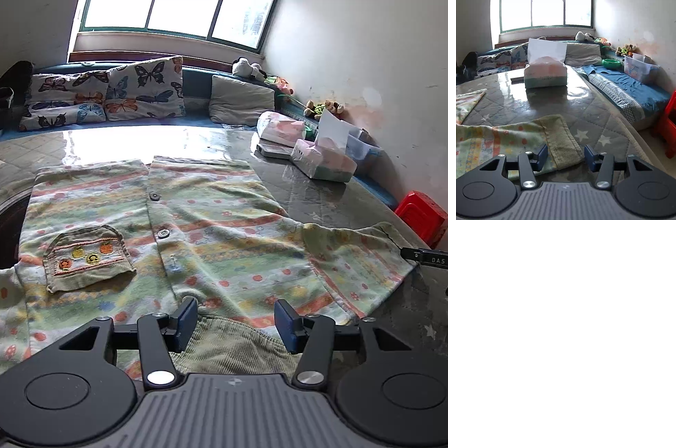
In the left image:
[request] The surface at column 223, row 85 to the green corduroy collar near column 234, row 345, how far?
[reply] about 211.4cm
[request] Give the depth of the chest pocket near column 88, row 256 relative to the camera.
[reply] about 21.6cm
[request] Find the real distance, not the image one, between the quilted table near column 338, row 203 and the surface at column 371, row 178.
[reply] about 160.8cm
